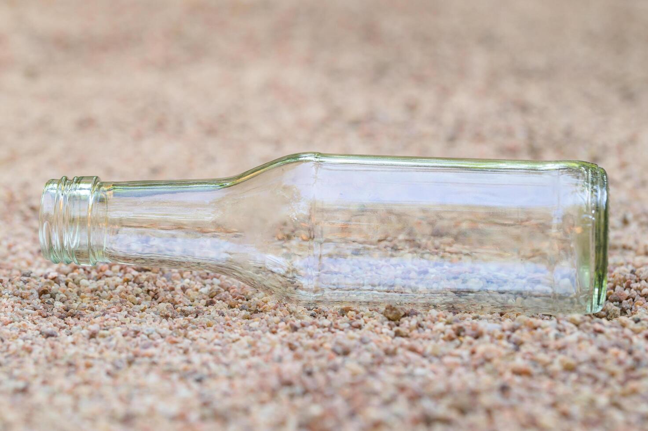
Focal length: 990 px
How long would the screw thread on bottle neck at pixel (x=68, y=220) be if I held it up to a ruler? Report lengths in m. Around 0.027 meters
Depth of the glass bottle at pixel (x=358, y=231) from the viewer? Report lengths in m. Around 0.328 meters
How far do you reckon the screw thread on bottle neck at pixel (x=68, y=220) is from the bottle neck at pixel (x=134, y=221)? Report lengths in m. Around 0.021 meters
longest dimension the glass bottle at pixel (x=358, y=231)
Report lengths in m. Around 0.185 meters
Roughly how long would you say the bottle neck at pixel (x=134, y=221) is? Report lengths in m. Around 0.066 meters
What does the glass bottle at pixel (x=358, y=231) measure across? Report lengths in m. Around 0.049 meters
